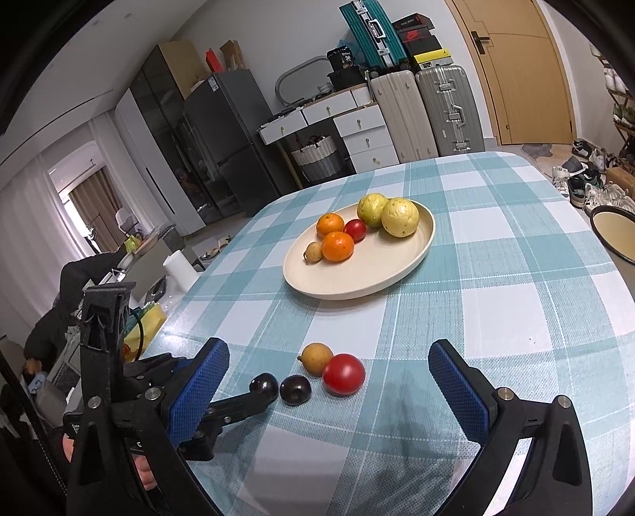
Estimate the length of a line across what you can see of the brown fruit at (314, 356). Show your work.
True size ≈ 2.6 cm
Edges: (306, 371), (323, 343)
Apparent size = √((323 − 306)² + (371 − 343)²) = 33 px
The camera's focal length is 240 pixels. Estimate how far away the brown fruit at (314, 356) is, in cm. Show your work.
Distance from the camera = focal length × true size / apparent size = 240 × 2.6 / 33 = 18.9 cm
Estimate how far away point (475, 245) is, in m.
0.227
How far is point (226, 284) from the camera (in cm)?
39.0
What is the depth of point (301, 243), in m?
0.341
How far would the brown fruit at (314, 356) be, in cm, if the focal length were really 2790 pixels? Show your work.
Distance from the camera = focal length × true size / apparent size = 2790 × 2.6 / 33 = 219.8 cm
